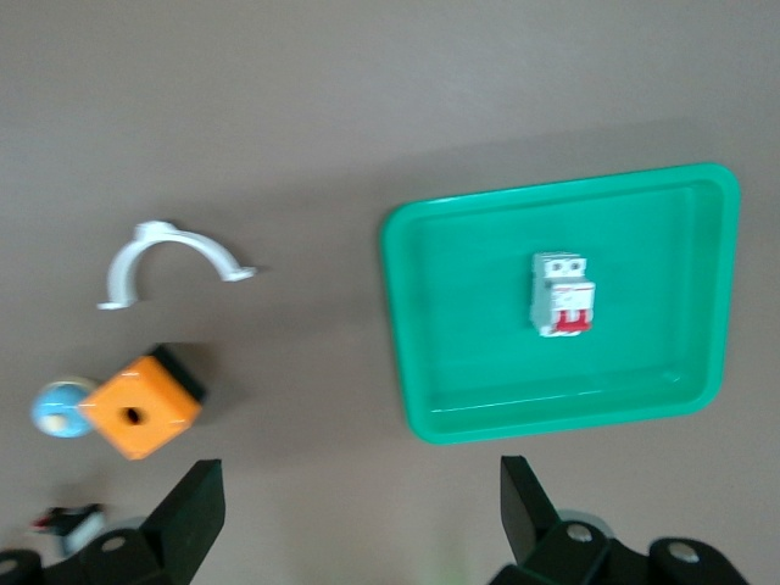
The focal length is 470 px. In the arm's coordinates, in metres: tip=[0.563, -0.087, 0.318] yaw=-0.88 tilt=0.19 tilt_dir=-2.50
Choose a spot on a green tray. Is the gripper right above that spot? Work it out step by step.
Green tray: pixel (653, 232)
Spot straight below the gripper: (381, 255)
Error right in the image ≈ 0.273 m
Error up in the image ≈ 0.021 m
Image right, in the arm's axes = (cos(yaw), sin(yaw)) = (cos(-0.88), sin(-0.88)) = (0.637, -0.771)
Image up, in the arm's axes = (-sin(yaw), cos(yaw)) = (0.771, 0.637)
Move = error right × image right + error up × image up = 0.273 × (0.637, -0.771) + 0.021 × (0.771, 0.637) = (0.190, -0.197) m
Target = tip + move = (0.563, -0.087) + (0.190, -0.197) = (0.753, -0.284) m
Length of the move = √(0.190² + (-0.197)²) = 0.274 m
Lined up (within 0.02 m)? 0.274 ≥ 0.02, so no
